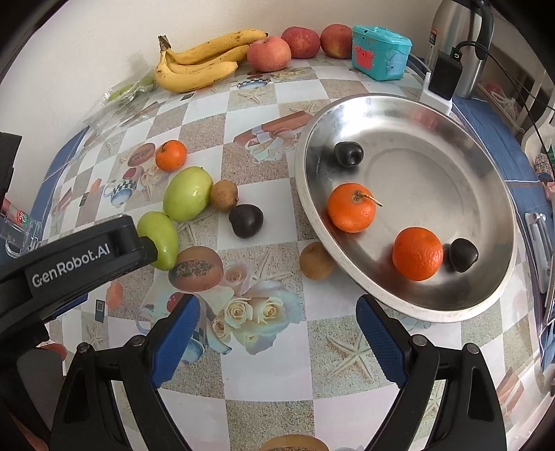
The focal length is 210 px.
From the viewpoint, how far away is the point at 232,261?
0.539 feet

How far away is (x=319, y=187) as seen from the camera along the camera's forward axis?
0.524ft

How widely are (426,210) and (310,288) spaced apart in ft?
0.414

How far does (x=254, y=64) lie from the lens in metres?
0.253

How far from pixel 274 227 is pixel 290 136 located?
4.12 inches

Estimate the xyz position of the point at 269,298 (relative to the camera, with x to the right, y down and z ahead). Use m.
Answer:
(-0.005, 0.043, 0.150)

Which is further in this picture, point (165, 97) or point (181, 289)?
point (165, 97)

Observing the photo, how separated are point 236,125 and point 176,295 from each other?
193 millimetres

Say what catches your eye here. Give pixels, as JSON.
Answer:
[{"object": "metal plate", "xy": [486, 194]}, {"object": "teal box", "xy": [380, 57]}]

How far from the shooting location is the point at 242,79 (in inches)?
10.49

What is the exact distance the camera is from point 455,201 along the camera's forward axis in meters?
0.154

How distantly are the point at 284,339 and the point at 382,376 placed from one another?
8.0cm

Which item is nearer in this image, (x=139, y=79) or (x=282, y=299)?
(x=282, y=299)

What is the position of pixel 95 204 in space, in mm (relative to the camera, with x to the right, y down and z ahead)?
(-261, -49, 222)

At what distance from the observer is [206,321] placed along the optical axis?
148mm

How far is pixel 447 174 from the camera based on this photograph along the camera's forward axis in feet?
0.543

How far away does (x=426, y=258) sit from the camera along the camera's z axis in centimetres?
11.3

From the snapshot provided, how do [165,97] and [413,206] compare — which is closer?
[413,206]
